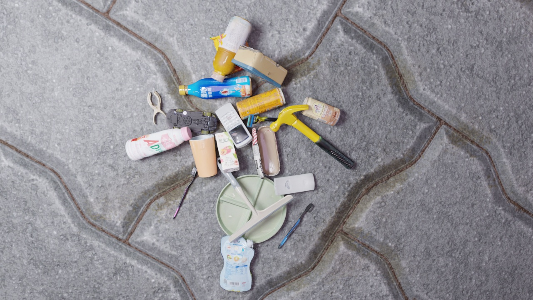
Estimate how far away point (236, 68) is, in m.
1.143
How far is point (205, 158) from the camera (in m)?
1.149
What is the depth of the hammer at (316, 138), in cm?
120.4
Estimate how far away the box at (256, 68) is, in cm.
111.1
